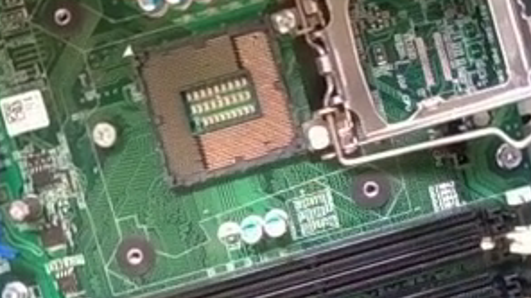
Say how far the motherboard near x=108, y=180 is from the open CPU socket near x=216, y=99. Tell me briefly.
About 4.1 centimeters.
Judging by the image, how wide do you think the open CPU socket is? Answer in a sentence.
That'd be about 4.0 centimeters.
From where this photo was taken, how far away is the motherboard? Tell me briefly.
Maybe 21.5 centimeters.
